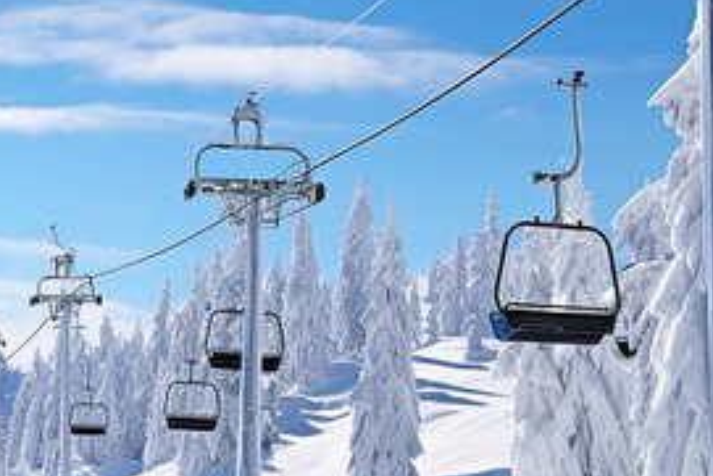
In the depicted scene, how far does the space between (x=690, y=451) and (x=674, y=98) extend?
720cm

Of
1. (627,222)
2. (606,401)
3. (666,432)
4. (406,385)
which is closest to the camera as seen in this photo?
(666,432)

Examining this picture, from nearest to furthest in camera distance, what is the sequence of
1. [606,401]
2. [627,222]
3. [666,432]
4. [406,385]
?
[666,432] → [627,222] → [606,401] → [406,385]

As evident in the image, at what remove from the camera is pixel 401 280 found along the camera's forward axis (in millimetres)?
59832

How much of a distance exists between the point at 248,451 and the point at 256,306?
662 cm

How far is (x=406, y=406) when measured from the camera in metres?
55.0

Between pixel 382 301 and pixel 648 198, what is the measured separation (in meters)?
25.5

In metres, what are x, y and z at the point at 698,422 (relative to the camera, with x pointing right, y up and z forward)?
(6.01, -3.25, 24.12)

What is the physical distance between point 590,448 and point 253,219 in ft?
46.6

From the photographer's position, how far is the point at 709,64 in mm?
15061

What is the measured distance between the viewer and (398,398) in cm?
5502

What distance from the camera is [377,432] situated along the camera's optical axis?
179 feet

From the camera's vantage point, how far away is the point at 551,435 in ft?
145

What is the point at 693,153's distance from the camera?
26404 millimetres

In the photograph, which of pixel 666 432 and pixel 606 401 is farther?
pixel 606 401

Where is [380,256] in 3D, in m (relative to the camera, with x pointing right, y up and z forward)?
(1.00, -0.76, 57.77)

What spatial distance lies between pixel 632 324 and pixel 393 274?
1057 inches

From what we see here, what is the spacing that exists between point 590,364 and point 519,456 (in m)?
3.78

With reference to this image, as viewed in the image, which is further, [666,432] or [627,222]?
[627,222]

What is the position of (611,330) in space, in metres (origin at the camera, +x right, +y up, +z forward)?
(2.64, -0.96, 14.31)

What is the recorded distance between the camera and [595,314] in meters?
14.4

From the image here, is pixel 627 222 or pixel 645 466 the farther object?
pixel 627 222

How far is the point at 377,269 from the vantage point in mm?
55832
